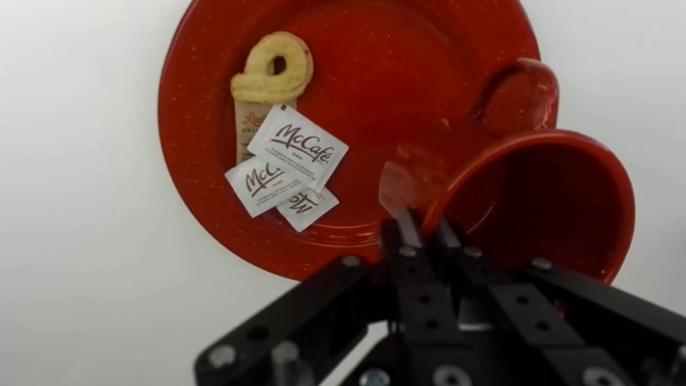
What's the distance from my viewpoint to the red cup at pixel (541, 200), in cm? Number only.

19.9

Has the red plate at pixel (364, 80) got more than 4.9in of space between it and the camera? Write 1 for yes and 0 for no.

1

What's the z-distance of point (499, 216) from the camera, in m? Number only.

0.226

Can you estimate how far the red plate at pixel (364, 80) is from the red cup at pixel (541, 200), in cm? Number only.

14.3

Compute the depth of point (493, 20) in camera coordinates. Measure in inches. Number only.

10.0

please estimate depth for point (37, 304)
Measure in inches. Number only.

13.8

